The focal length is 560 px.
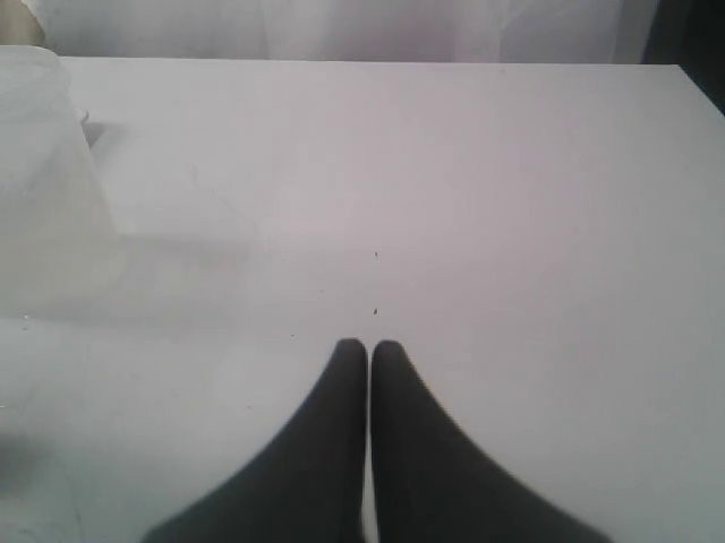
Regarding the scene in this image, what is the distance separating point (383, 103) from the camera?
0.550 meters

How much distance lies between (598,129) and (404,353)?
315 millimetres

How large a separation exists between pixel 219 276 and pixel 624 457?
23.3 centimetres

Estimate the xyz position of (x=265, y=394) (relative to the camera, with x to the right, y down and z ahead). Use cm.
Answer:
(-4.5, 7.0, 26.7)

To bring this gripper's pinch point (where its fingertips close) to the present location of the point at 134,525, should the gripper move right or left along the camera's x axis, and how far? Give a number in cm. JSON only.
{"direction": "left", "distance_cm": 8.9}

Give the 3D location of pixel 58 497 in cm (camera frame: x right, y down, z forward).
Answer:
(-12.2, 10.2, 22.8)

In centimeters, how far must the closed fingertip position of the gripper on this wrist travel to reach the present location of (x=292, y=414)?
14.6

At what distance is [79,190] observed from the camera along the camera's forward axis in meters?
0.327

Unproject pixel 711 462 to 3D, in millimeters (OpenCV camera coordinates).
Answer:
(144, 89, 231)

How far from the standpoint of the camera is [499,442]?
0.242 metres

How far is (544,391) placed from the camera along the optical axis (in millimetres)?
263

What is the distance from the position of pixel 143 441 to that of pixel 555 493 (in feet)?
0.574

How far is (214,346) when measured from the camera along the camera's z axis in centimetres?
29.3

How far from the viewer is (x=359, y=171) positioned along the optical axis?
44.0 centimetres

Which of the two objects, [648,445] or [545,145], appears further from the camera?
[545,145]

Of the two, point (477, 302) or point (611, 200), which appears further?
point (611, 200)

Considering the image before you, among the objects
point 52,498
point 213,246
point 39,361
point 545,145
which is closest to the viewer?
point 52,498

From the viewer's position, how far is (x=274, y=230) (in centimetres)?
37.8

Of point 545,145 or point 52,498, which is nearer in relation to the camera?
point 52,498

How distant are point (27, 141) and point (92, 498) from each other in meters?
0.176

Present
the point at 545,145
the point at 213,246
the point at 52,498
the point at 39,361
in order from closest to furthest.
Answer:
the point at 52,498 < the point at 39,361 < the point at 213,246 < the point at 545,145

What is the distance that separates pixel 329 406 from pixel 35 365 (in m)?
0.257

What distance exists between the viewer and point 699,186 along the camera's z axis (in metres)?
0.406

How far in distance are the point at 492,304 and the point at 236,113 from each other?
340 millimetres

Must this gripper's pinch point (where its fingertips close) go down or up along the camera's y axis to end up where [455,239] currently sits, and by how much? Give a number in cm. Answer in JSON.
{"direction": "up", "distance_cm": 3.9}

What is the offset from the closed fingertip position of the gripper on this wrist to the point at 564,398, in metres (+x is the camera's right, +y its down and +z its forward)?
(0.092, 0.037, 0.139)

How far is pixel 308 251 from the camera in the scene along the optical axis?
0.358 meters
